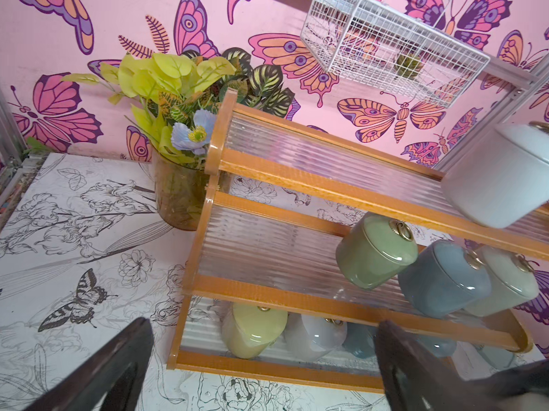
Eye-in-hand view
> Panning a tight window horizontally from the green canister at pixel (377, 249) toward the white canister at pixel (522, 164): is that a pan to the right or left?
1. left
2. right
2.
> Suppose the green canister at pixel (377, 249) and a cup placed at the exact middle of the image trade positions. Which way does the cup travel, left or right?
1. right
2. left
1.
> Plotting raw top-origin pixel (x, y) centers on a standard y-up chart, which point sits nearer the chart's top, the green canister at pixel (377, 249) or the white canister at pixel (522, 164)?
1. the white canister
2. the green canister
2.
